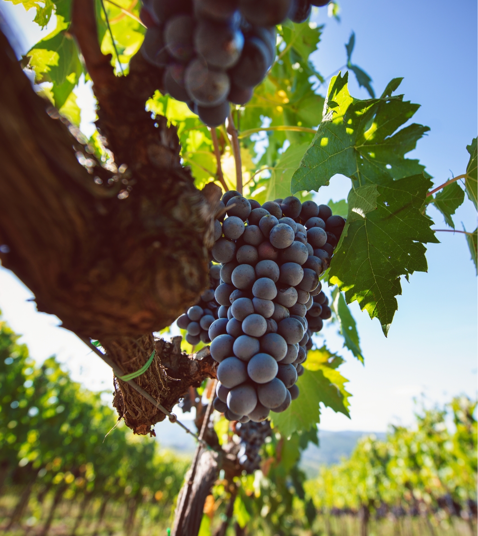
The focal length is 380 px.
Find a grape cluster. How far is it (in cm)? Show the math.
Pixel: (267, 300)
Endpoints: (248, 421), (287, 197)
Apparent size = √((287 − 248)² + (421 − 197)²) = 227 px
True size ≈ 13.5 cm
Distance from the camera = focal length × true size ÷ apparent size = 380 × 13.5 ÷ 227 = 22.6 cm
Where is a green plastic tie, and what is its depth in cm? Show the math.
Pixel: (138, 371)
Endpoints: (123, 381), (154, 358)
Apparent size = √((154 − 123)² + (381 − 358)²) = 39 px
True size ≈ 1.9 cm
Distance from the camera = focal length × true size ÷ apparent size = 380 × 1.9 ÷ 39 = 18.5 cm
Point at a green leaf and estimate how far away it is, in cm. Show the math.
Pixel: (382, 244)
Endpoints: (361, 308), (404, 178)
Apparent size = √((404 − 361)² + (308 − 178)²) = 137 px
True size ≈ 9.2 cm
Distance from the camera = focal length × true size ÷ apparent size = 380 × 9.2 ÷ 137 = 25.5 cm
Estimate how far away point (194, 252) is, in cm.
15.4
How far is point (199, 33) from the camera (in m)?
0.142
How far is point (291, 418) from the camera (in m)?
0.359
